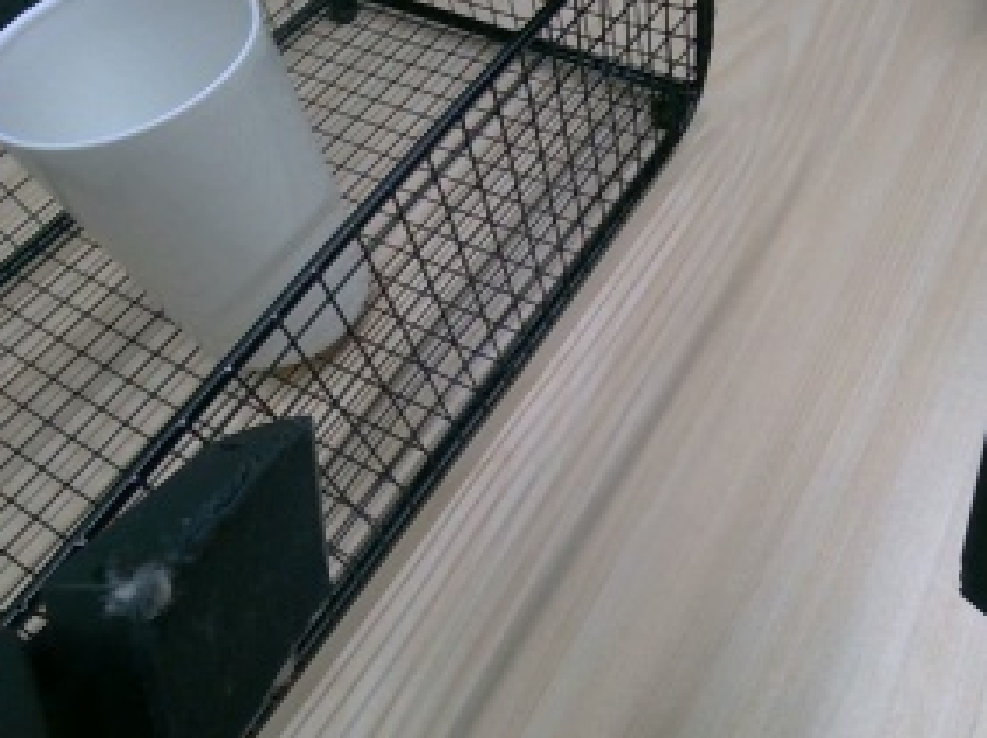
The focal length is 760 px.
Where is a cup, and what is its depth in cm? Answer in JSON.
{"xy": [166, 155], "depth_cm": 17.4}
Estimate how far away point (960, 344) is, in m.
0.251
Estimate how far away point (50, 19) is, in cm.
19.9
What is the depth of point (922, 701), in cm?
19.7
